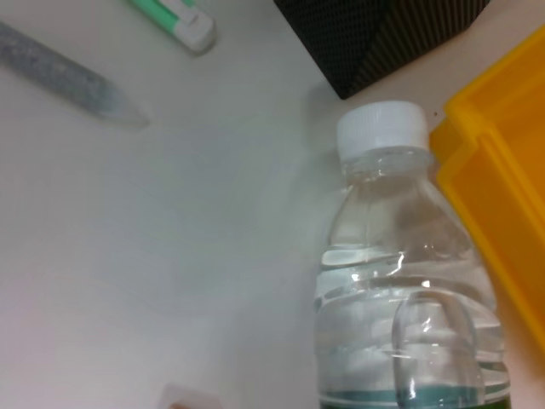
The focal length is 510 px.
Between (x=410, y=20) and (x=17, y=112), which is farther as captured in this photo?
(x=17, y=112)

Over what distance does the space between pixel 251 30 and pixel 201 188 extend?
0.240 feet

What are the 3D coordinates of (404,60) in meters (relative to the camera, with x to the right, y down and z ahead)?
(0.052, -0.060, 0.215)

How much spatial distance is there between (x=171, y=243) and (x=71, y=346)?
0.051 m

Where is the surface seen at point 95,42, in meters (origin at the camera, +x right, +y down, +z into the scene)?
(-0.076, -0.068, 0.216)

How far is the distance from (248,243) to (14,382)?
96 mm

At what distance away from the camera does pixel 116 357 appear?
0.620 feet

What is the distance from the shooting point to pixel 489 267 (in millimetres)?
199

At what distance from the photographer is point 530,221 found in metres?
0.153

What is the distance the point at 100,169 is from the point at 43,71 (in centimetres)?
4.3

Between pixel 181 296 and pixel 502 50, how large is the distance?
0.172 metres

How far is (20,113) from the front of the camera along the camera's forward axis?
0.681 ft

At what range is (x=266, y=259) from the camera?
0.201 m

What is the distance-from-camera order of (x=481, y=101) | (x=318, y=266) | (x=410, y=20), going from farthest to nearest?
(x=318, y=266)
(x=410, y=20)
(x=481, y=101)

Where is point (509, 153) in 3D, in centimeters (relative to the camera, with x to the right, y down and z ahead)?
(6.8, -1.5, 15.3)

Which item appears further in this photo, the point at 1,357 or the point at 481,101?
the point at 1,357

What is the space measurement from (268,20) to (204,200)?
0.084 m

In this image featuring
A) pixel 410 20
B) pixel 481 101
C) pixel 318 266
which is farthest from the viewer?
pixel 318 266

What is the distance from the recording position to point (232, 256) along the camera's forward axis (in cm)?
20.0

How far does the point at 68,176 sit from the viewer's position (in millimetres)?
203

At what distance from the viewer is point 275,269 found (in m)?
0.200

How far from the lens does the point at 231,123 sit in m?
0.212

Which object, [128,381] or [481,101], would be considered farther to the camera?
[128,381]
